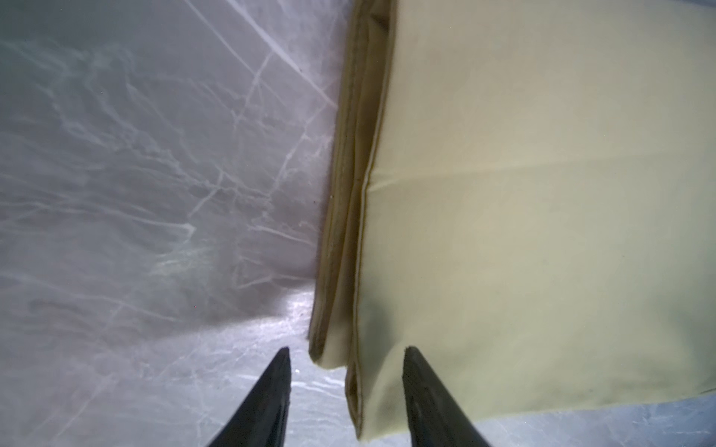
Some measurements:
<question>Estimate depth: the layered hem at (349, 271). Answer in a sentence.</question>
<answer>The depth of the layered hem at (349, 271) is 4.3 in.</answer>
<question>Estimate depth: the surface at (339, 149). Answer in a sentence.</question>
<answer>The depth of the surface at (339, 149) is 3.8 in.</answer>
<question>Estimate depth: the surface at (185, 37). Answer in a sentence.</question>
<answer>The depth of the surface at (185, 37) is 3.1 in.</answer>
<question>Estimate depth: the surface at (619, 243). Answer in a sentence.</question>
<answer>The depth of the surface at (619, 243) is 4.9 in.</answer>
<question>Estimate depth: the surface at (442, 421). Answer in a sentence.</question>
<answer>The depth of the surface at (442, 421) is 2.5 in.</answer>
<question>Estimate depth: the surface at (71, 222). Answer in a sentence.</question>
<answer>The depth of the surface at (71, 222) is 3.3 in.</answer>
